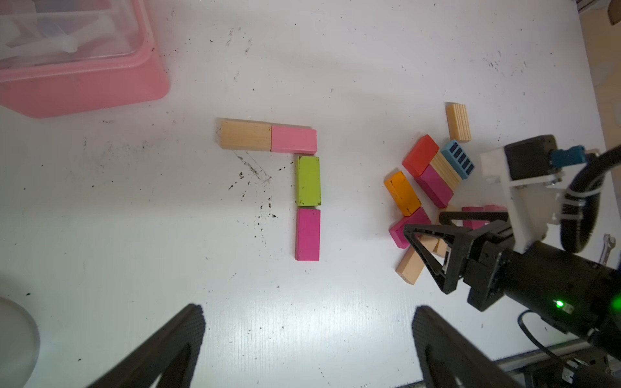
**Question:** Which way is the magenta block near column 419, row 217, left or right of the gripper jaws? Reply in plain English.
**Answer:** Right for the magenta block near column 419, row 217.

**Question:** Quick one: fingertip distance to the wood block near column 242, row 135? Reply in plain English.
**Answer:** Looks like 22 cm.

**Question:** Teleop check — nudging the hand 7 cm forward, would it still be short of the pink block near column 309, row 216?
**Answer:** Yes.

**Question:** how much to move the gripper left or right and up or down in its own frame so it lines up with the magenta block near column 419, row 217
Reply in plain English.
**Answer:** You'd move 16 cm to the right and 8 cm down.

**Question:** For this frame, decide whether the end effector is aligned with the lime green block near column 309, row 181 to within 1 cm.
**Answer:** No.

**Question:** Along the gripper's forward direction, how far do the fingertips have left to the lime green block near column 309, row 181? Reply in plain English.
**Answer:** Around 19 cm to go.

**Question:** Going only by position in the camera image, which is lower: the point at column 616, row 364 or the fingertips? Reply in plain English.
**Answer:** In the camera image, the point at column 616, row 364 appears lower than the fingertips.

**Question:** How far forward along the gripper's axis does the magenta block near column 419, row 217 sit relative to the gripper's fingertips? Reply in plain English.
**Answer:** That'd be 20 cm.

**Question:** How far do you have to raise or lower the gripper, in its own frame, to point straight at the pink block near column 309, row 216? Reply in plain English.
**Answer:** The up/down offset of the pink block near column 309, row 216 from the tool axis, in the gripper frame, is 6 cm down.

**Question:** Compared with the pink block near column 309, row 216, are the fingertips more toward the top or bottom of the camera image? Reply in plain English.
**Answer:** The fingertips are closer to the bottom edge than the pink block near column 309, row 216.

